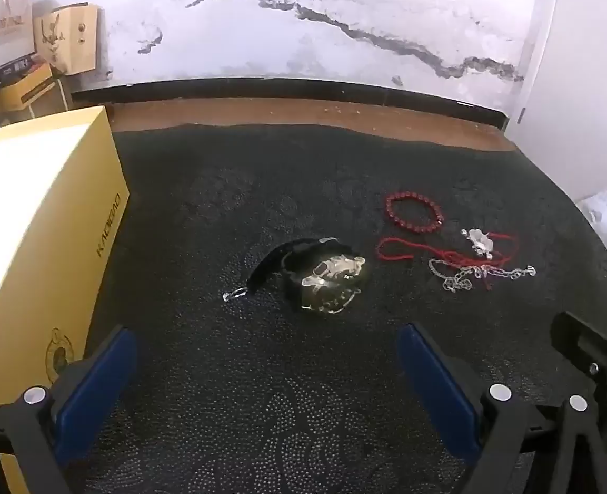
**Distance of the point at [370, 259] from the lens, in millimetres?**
About 290 mm

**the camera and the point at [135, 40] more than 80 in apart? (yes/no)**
No

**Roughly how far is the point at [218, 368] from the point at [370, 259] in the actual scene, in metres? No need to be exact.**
About 0.16 m

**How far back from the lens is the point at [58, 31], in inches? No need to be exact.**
About 35 in

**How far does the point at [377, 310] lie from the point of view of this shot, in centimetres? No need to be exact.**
About 26 cm

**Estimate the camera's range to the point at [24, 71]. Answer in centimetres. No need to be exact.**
About 77 cm

